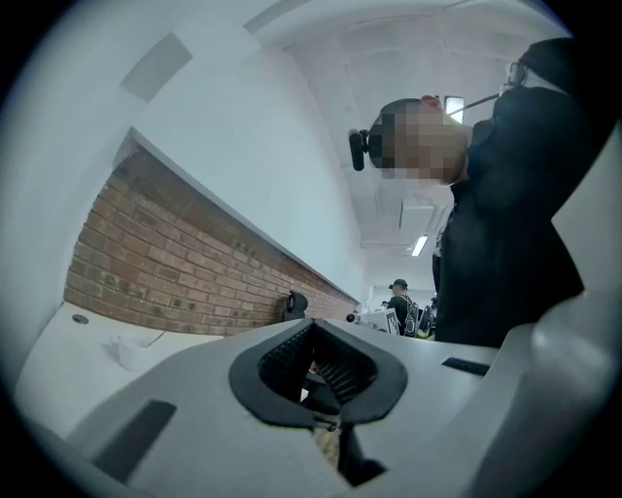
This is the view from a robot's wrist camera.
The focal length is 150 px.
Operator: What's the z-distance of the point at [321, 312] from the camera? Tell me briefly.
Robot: The distance between the lens and the point at [321, 312] is 1.979 meters.
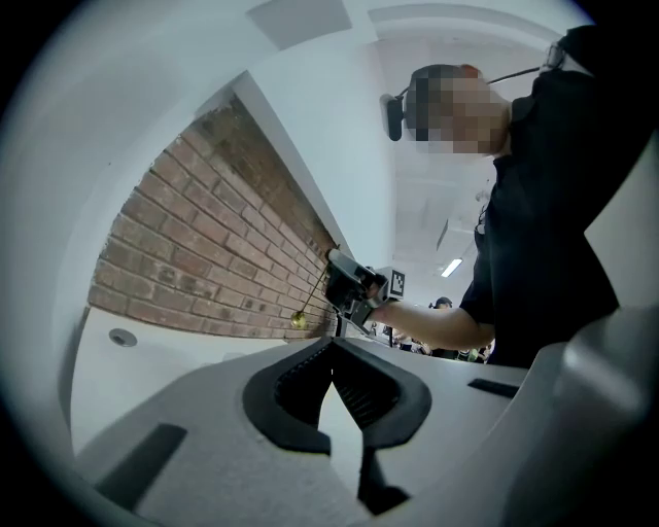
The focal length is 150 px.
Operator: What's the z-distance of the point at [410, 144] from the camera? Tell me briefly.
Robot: The distance between the lens and the point at [410, 144] is 1.669 meters.
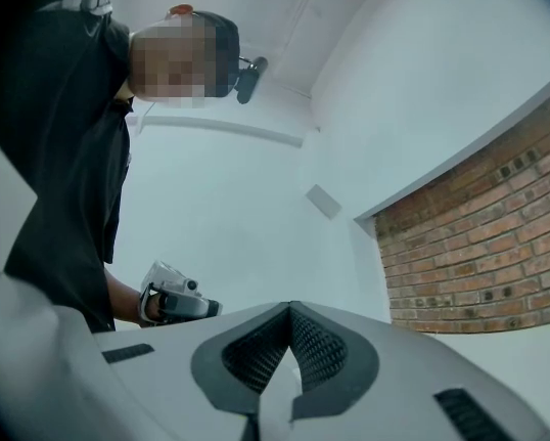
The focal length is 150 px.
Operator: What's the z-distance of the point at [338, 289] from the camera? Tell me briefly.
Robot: The distance between the lens and the point at [338, 289] is 0.786 meters.
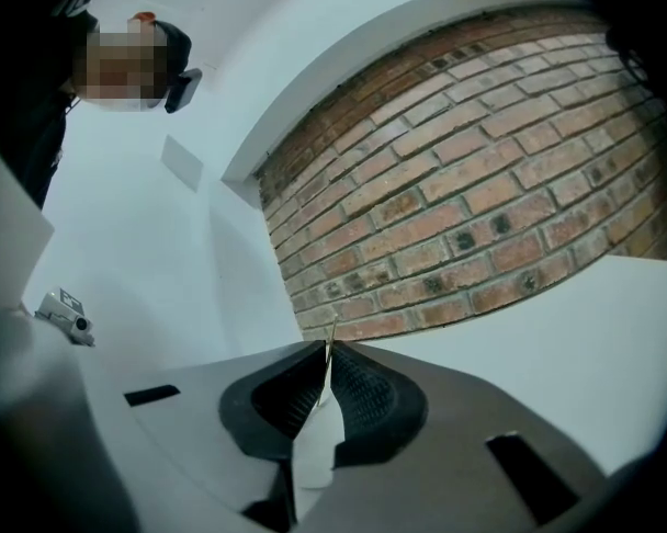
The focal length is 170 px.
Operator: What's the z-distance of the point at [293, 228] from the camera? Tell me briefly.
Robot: The distance between the lens and the point at [293, 228] is 0.496 meters.
